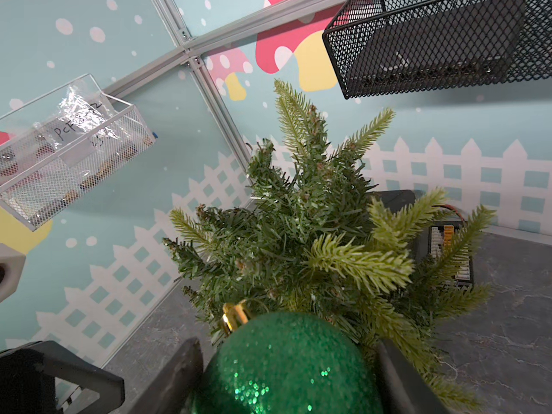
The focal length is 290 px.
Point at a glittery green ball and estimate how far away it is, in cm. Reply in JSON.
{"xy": [287, 399], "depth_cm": 6.8}
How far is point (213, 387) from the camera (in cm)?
7.4
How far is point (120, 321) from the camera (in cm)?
72.9
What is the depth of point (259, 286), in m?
0.175
